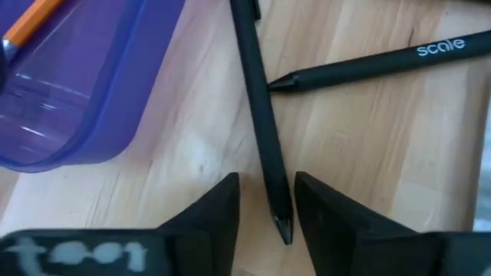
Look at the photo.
In which direction and by how much should the end effector translate sideways to align with the box at (69, 91)? Answer in centimeters. Format: JSON Positive means right.

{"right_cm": -10.1}

What is the depth gap between the gripper fingertips and the box at (69, 91), along the approach direction only? Answer in centimeters. Format: JSON

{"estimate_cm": 2.9}

relative position of the black pen at (261, 115) wrt fingertips in gripper coords
Answer in centimeters. Format: JSON Use signs: + is right and down and forward.

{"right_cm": -0.4, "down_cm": -2.8, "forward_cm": 1.1}

